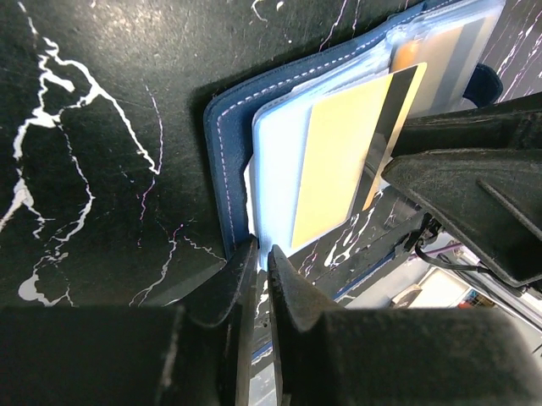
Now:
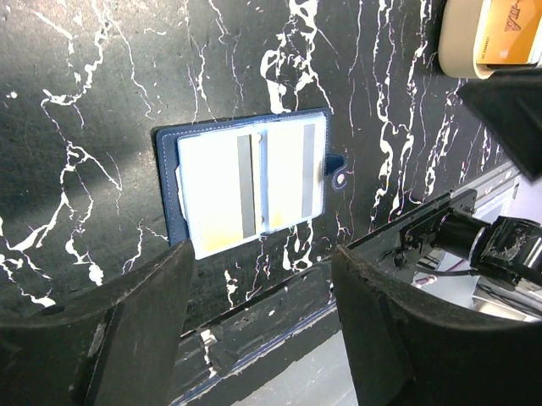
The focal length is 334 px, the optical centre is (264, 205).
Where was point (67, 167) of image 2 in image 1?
[35, 118]
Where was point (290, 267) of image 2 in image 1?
[329, 263]
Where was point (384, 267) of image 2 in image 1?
[397, 250]
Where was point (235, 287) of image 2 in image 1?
[268, 295]
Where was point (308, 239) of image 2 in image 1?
[360, 231]
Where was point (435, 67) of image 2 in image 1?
out of view
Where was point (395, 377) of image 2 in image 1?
on the gripper
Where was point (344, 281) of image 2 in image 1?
on the gripper
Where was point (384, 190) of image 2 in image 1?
hidden
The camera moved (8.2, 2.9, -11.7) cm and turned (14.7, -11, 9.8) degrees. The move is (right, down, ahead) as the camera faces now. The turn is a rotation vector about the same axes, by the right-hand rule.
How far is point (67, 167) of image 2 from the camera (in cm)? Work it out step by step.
Match in image 1: (35, 118)
Lens distortion: small
Without the rotation = (35, 118) rotated by (-14.7, 11, -9.8) degrees = (119, 240)
Shift in y = 240 - 167 = 73 px
Pixels from centre = 240 - 205 = 35 px
Depth = (focal length × move down - pixels from centre × move ahead) / shift = (334 × 2.9 - 35 × (-11.7)) / 73 = (968.6 - (-409.5)) / 73 = 1378.1 / 73 = 18.9 cm
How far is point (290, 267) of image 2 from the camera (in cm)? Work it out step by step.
Match in image 1: (329, 263)
Lens distortion: small
Without the rotation = (329, 263) rotated by (-14.7, 11, -9.8) degrees = (426, 344)
Shift in x = 426 - 290 = 136 px
Pixels from centre = 426 - 264 = 162 px
Depth = (focal length × move right - pixels from centre × move ahead) / shift = (334 × 8.2 - 162 × (-11.7)) / 136 = (2738.8 - (-1895.4)) / 136 = 4634.2 / 136 = 34.1 cm
